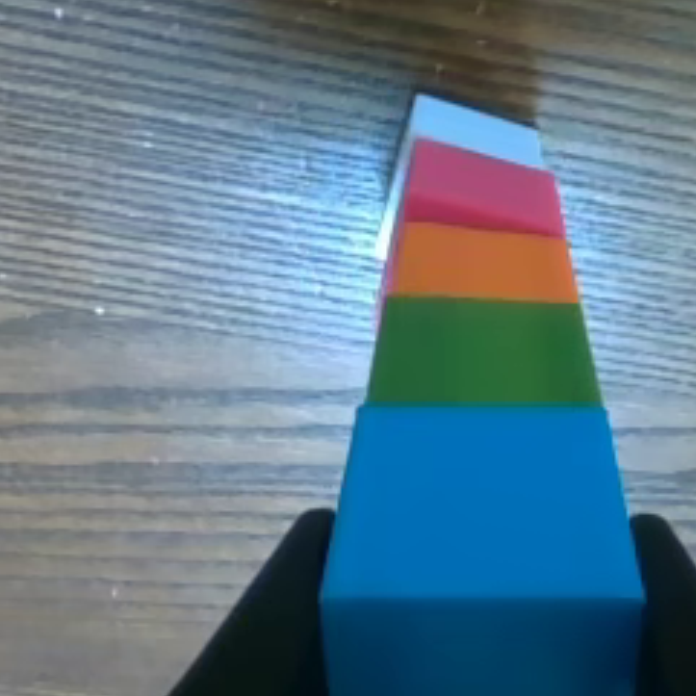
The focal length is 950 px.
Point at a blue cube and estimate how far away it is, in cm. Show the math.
Position in the image: (483, 599)
Opposite edges: (322, 597), (642, 597)
Span in the image = 642 - 322 = 320 px
Physical span ≈ 2.6 cm
Depth = focal length × physical span / span in the image = 950 × 2.6 / 320 = 7.7 cm
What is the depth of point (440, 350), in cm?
11.0
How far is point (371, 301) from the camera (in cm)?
20.8
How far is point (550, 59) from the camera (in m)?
0.188
